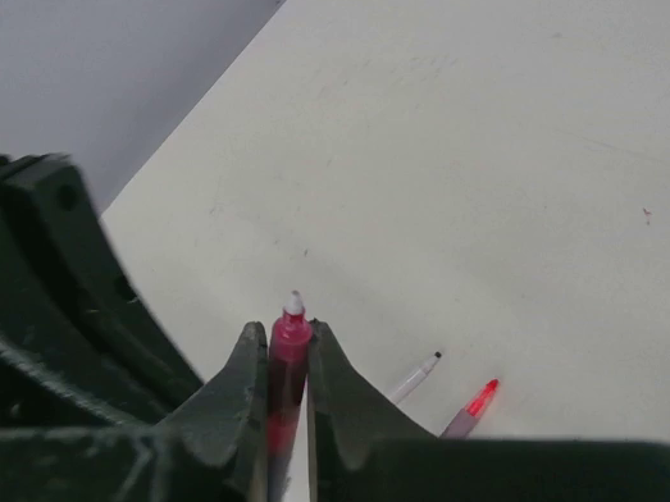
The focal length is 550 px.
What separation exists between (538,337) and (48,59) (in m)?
0.59

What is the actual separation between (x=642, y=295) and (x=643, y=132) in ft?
0.38

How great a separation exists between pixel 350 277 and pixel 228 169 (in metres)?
0.21

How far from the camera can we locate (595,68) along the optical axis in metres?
0.41

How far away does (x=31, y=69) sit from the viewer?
1.987ft

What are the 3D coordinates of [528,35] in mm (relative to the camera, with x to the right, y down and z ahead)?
(154, -173, 458)

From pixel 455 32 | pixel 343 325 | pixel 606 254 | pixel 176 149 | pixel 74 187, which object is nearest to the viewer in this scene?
pixel 74 187

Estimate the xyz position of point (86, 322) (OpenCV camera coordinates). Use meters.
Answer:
(-0.072, 0.021, 0.154)

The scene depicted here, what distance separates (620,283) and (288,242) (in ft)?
0.80

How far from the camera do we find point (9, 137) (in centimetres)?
62.2

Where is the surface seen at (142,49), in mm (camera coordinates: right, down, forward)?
(-239, -251, 677)

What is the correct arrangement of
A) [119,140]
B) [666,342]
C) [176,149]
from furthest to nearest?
[119,140]
[176,149]
[666,342]

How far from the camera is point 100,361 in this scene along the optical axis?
0.15 meters

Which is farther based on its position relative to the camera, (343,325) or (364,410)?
(343,325)

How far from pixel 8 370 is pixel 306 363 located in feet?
0.28

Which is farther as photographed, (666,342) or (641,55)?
(641,55)

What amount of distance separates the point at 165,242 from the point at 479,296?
1.043ft

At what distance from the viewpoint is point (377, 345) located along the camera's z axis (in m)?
0.38

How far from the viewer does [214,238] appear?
1.669 ft

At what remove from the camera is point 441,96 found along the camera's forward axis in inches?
18.46

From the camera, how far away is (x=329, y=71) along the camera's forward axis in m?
0.56

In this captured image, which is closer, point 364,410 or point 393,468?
point 393,468

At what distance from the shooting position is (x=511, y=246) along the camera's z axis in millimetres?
370
